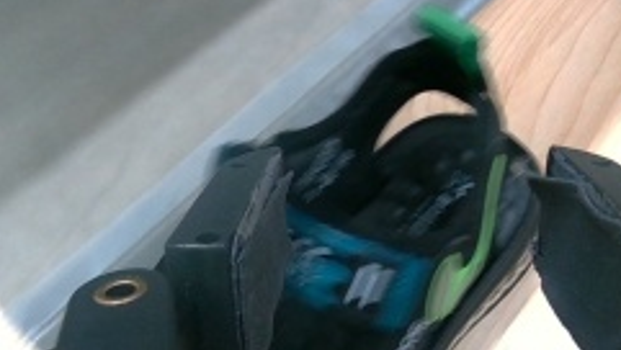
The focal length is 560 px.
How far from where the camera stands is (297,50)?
27.0cm

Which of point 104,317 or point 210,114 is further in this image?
point 210,114

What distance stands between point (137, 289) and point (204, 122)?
0.182 m

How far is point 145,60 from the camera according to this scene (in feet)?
0.888

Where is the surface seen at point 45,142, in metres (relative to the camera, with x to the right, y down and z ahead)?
(-0.111, -0.013, 0.253)

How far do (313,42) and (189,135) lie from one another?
7.3 cm

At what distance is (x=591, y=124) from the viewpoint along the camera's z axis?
244 millimetres

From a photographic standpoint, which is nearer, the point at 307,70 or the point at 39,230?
the point at 39,230

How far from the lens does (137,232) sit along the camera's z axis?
0.758 feet

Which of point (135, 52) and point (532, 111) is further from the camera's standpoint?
point (135, 52)

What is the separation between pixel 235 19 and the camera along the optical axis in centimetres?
28.0

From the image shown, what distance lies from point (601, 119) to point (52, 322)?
0.801ft

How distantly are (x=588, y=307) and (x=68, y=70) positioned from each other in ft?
0.817

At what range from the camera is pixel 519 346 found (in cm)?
20.1

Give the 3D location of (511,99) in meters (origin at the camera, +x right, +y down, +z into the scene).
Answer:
(0.093, -0.035, 0.253)

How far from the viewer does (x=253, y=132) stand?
0.820ft

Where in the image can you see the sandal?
(439, 286)

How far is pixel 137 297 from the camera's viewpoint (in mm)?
76
